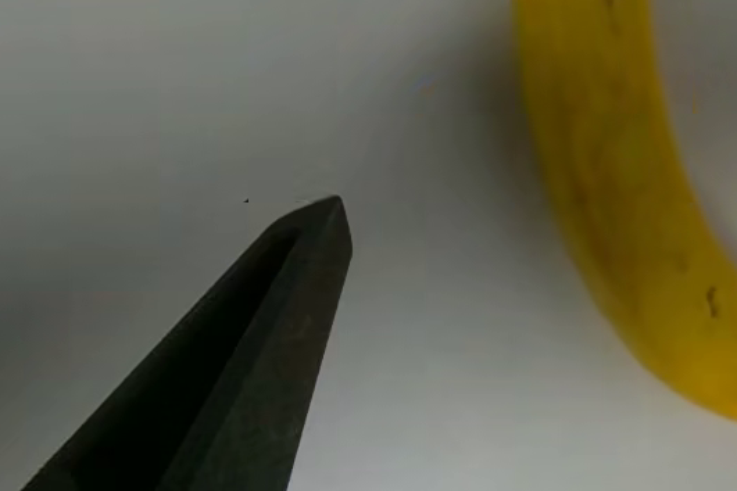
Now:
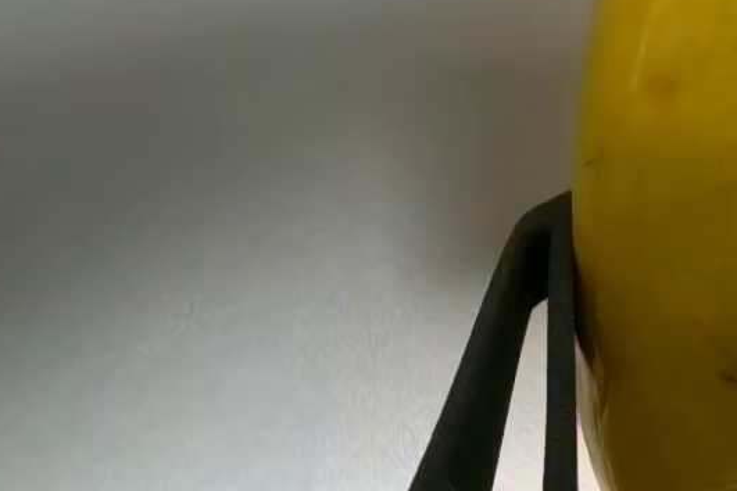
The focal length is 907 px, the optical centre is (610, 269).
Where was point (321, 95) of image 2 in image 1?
[381, 246]
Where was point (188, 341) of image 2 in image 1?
[324, 416]
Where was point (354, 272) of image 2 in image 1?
[417, 350]
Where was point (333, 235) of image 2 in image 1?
[401, 329]
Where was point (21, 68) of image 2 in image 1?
[210, 267]
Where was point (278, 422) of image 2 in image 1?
[387, 459]
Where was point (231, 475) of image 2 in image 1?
out of view
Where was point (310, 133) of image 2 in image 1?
[378, 270]
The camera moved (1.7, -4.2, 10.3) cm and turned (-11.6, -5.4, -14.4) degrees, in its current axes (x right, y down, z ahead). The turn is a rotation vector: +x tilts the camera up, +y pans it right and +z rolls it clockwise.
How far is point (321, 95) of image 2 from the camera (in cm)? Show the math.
In image 1: (381, 246)
Lens distortion: small
With the camera's turn undone = (381, 246) rotated by (11.6, 5.4, 14.4) degrees = (500, 16)
Disparity in x = 500 − 321 = 179 px
Pixels from centre = 500 − 610 = -110 px
Depth = (focal length × move right − pixels from centre × move ahead) ÷ disparity = (907 × 1.7 − (-110) × 10.3) ÷ 179 = (1541.9 − (-1133)) ÷ 179 = 2674.9 ÷ 179 = 14.9 cm
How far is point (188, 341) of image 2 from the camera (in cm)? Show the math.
In image 1: (324, 416)
Lens distortion: small
With the camera's turn undone = (324, 416) rotated by (11.6, 5.4, 14.4) degrees = (412, 169)
Disparity in x = 412 − 188 = 224 px
Pixels from centre = 412 − 610 = -198 px
Depth = (focal length × move right − pixels from centre × move ahead) ÷ disparity = (907 × 1.7 − (-198) × 10.3) ÷ 224 = (1541.9 − (-2039.4)) ÷ 224 = 3581.3 ÷ 224 = 16.0 cm
